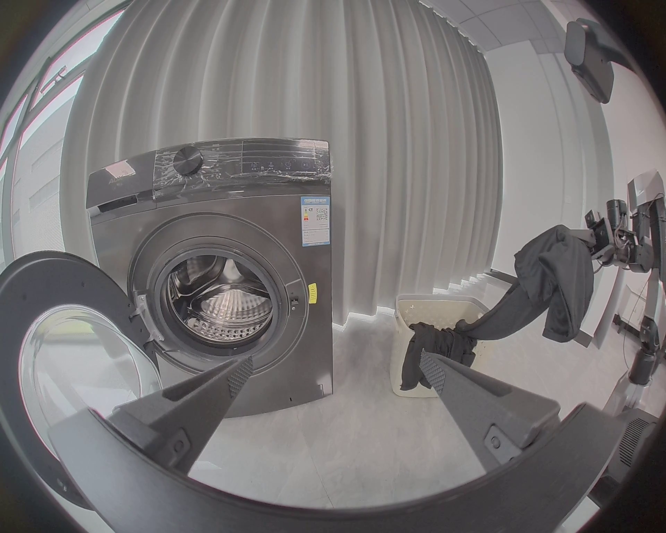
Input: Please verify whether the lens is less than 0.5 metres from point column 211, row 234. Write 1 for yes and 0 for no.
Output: 1
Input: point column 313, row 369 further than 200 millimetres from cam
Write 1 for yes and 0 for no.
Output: 1
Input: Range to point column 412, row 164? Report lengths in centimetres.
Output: Around 90.2 centimetres
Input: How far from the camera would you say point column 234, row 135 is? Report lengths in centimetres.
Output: Around 62.4 centimetres
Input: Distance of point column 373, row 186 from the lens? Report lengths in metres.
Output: Around 0.886 metres
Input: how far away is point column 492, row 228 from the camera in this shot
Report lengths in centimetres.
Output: Around 154.3 centimetres
